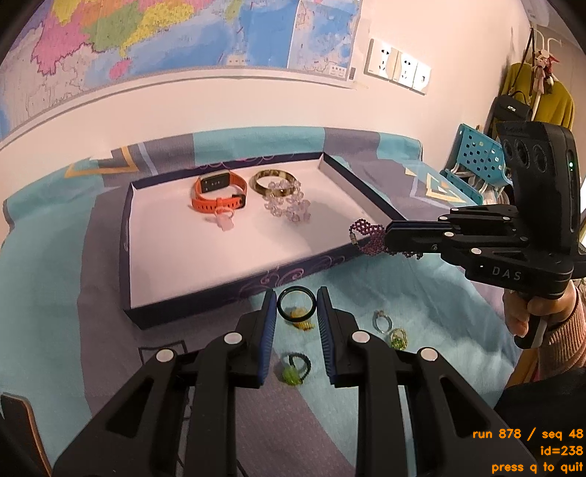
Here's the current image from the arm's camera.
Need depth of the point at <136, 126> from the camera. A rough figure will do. The estimated depth of the point at <136, 126> from the camera is 10 inches.
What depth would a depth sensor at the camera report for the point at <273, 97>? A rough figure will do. The point at <273, 97> sits 13 inches from the camera.
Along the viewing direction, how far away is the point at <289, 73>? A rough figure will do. The point at <289, 73> sits 13 inches from the camera.
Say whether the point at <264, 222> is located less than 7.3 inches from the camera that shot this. No.
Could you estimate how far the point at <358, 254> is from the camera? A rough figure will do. The distance between the lens and the point at <358, 254> is 9 inches.
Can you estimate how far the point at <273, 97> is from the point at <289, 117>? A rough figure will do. Measured in 3D, the distance from the point at <289, 117> to the point at <273, 97> is 2 inches.
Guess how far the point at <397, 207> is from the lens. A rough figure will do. The point at <397, 207> is at a depth of 13 inches.
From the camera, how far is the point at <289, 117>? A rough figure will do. The point at <289, 117> appears at a camera distance of 15 inches.
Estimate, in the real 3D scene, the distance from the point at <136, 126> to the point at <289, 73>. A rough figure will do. The vector from the point at <136, 126> to the point at <289, 73> has a length of 11 inches.
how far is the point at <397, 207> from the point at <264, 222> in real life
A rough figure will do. Measured point to point, the point at <264, 222> and the point at <397, 207> are 8 inches apart.
